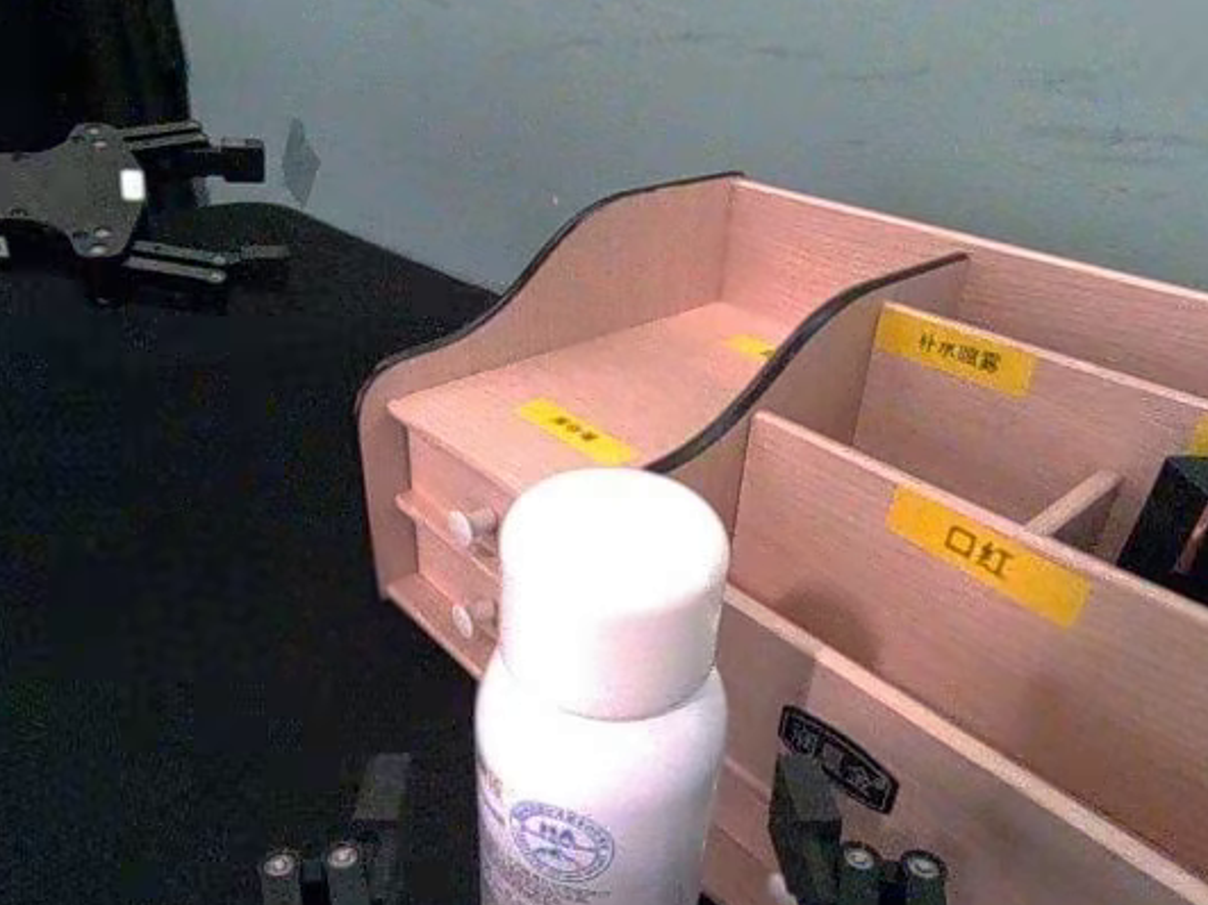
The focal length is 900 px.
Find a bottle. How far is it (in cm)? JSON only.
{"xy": [599, 701], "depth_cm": 13.3}
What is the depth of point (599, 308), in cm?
35.7
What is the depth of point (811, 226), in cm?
35.3
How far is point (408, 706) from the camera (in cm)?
30.2
